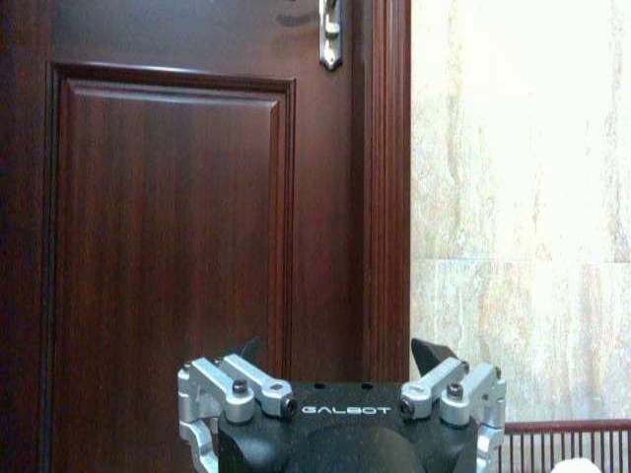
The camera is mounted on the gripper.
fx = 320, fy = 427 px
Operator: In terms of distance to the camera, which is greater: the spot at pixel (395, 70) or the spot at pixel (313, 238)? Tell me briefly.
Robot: The spot at pixel (313, 238), by depth.
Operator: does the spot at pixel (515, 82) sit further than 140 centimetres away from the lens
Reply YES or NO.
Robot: NO
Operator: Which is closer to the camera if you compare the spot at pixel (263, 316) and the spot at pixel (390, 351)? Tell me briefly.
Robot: It looks like the spot at pixel (390, 351) is nearer.
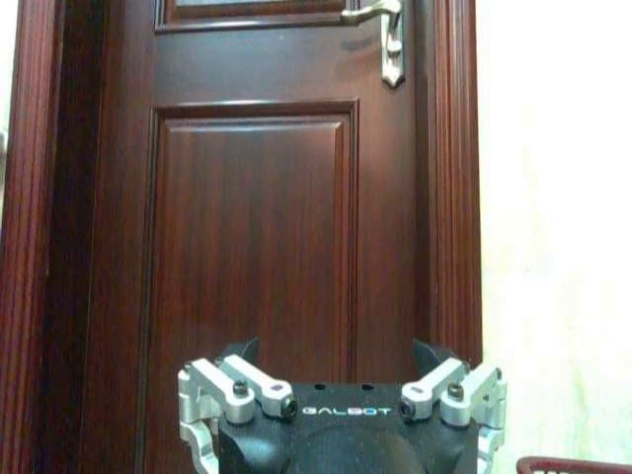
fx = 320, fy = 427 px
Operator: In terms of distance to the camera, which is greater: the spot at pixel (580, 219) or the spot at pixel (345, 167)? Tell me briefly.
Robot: The spot at pixel (345, 167), by depth.
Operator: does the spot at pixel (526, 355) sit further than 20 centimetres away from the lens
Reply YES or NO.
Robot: YES
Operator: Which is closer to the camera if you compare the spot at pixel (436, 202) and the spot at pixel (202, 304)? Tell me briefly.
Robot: It looks like the spot at pixel (436, 202) is nearer.
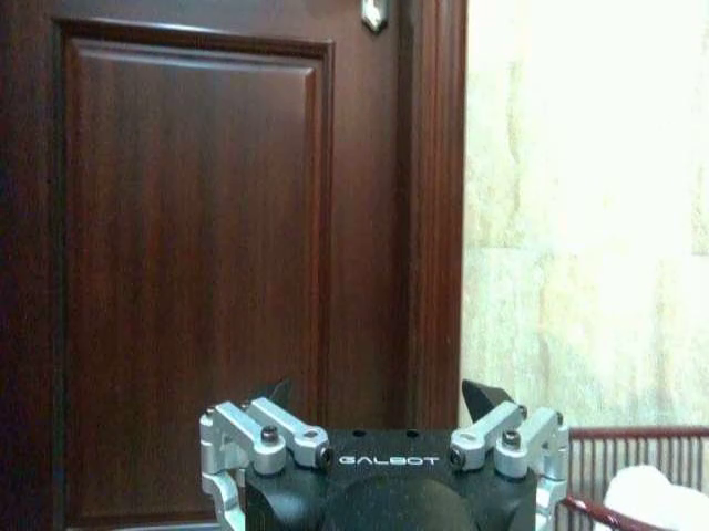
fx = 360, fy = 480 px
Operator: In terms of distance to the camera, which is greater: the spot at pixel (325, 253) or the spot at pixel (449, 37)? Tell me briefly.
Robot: The spot at pixel (325, 253), by depth.
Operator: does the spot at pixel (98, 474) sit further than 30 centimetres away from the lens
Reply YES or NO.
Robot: YES
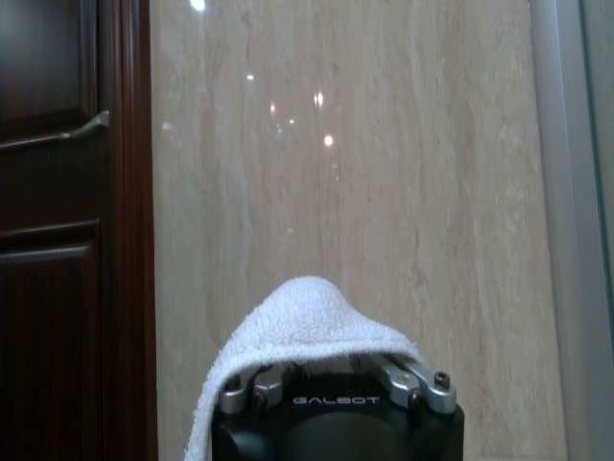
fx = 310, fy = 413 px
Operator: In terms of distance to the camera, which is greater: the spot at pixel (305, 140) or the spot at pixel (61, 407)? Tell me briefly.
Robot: The spot at pixel (61, 407), by depth.
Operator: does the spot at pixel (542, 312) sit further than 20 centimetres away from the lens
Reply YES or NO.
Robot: YES
